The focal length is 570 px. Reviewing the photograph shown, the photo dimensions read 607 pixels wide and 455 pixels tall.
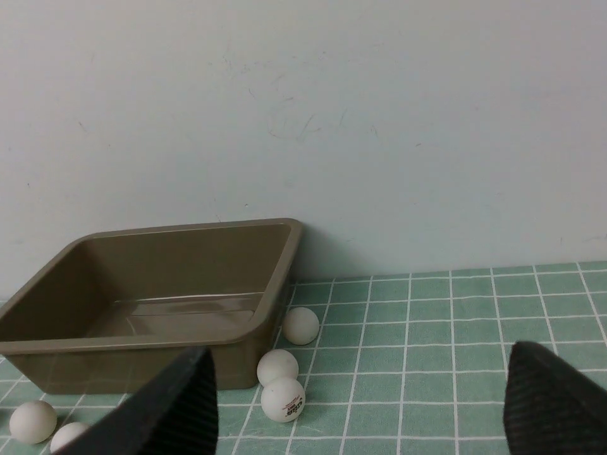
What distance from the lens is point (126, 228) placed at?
759 millimetres

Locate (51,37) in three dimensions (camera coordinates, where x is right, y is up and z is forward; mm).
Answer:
(-273, 206, 649)

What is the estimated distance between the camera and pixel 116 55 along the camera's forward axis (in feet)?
2.114

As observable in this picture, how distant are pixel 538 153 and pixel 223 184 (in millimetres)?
363

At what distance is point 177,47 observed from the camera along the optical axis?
24.64 inches

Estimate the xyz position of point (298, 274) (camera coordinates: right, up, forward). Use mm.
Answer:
(-7, -61, 743)

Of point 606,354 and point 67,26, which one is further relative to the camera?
point 67,26

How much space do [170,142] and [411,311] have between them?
1.120 ft

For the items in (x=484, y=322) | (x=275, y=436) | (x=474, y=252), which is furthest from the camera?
(x=474, y=252)

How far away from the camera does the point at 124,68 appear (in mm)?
650

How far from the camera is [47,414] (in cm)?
57.1

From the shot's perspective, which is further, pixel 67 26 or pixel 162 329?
pixel 162 329

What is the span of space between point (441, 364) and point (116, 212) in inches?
17.60

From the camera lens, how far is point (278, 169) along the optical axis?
26.61 inches

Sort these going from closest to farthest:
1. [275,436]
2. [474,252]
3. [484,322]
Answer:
[275,436]
[484,322]
[474,252]

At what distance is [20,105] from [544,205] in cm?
61.6

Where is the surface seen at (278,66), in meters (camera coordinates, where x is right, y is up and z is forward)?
(-0.026, 0.171, 0.615)

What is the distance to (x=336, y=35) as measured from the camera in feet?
1.930

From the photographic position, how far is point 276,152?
665 millimetres

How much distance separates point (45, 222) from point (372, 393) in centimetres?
49.3

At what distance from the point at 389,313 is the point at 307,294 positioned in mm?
115

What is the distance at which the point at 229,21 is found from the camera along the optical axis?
0.602m

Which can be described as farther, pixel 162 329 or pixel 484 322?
pixel 162 329
